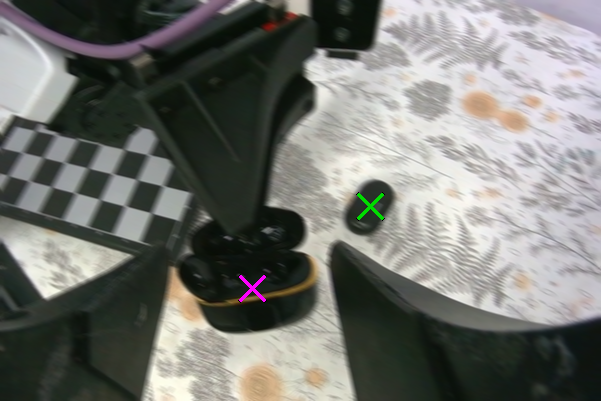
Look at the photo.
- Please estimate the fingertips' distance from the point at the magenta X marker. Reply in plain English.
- Approximately 0.017m.
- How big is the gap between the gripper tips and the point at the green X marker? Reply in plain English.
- About 0.265m from the point at the green X marker.
